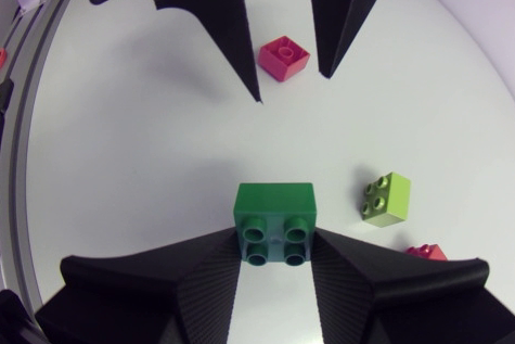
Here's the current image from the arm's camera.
The distance between the lens and the dark green two-by-two brick at 275,220 is 3.9 inches.
A grasp on the dark green two-by-two brick at 275,220 requires a jaw opening of about 1.3 inches.
